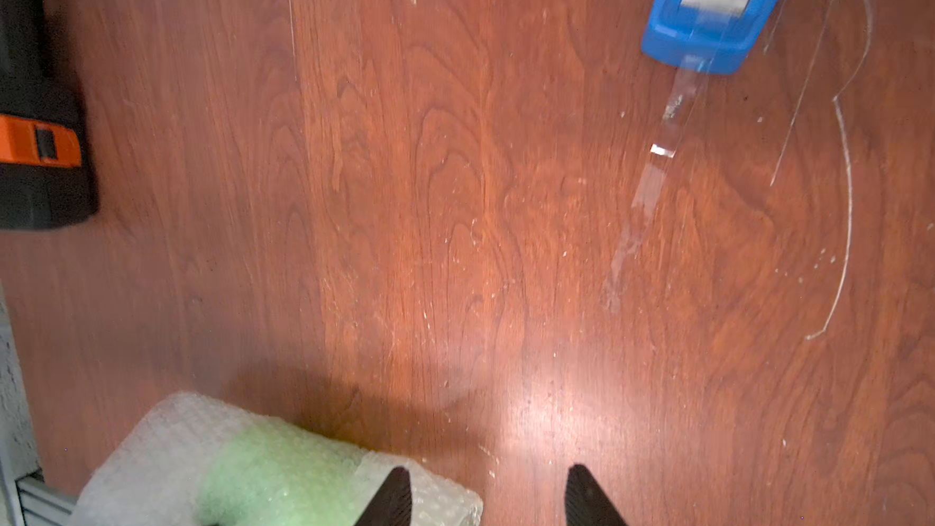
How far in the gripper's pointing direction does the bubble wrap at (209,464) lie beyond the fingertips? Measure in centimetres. 11.7 centimetres
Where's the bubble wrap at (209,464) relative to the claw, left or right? Left
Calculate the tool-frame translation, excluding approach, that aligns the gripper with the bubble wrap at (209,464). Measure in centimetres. Left 21.1 centimetres, down 14.2 centimetres
